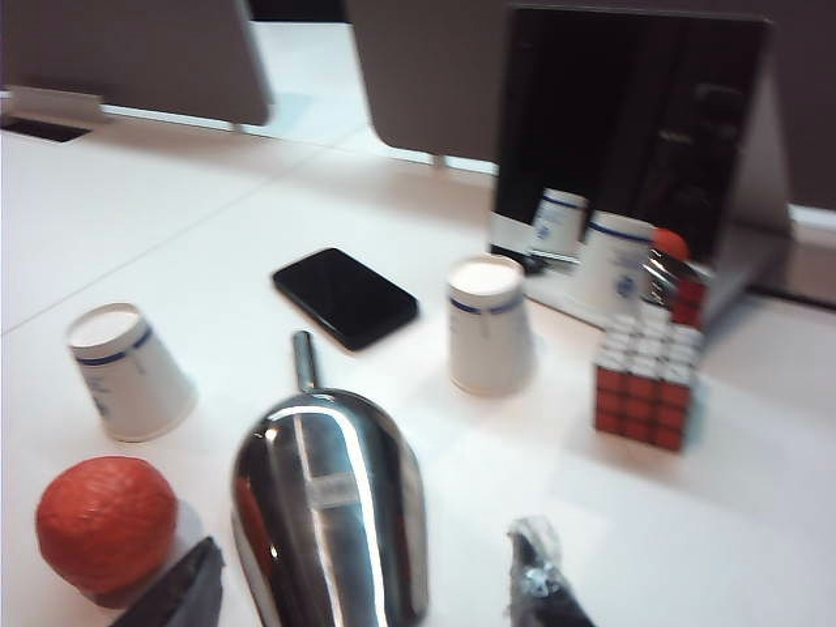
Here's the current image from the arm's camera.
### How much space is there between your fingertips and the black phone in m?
around 0.448m

